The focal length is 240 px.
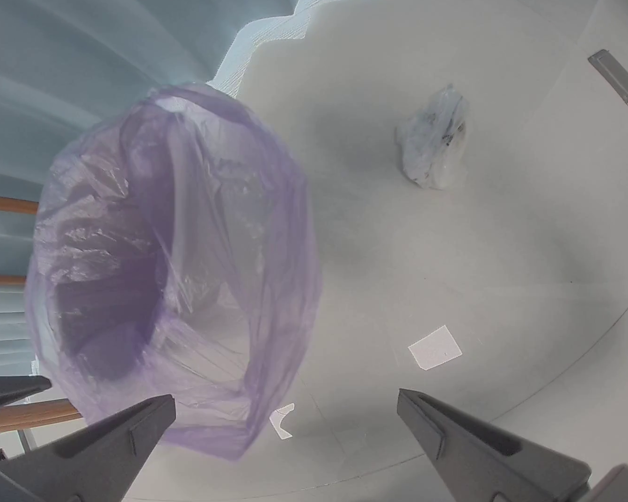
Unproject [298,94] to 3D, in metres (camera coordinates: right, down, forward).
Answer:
(-0.022, -0.279, 0.397)

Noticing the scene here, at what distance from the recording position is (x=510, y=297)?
25.8 centimetres

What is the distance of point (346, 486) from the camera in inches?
10.44

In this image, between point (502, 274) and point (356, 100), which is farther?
point (356, 100)

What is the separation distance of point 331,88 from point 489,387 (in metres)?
0.500

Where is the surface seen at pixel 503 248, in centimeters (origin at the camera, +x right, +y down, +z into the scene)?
(24.1, -0.9, 27.0)

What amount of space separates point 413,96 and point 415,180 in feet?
0.495

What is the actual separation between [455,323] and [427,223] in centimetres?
13.1

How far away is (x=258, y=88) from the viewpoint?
430 millimetres

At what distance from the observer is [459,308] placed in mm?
276

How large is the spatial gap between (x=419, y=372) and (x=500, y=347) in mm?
109

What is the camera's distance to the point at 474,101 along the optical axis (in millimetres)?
305

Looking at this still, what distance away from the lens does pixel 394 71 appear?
34.9cm

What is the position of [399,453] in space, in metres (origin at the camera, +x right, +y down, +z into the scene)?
(0.126, 0.272, 0.258)

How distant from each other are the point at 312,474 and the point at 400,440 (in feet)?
0.498

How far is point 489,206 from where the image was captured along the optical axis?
0.926 ft

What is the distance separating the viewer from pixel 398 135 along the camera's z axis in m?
0.326

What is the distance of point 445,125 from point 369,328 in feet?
0.841

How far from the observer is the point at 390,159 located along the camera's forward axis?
33.1 cm

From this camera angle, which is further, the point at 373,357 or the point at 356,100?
the point at 356,100
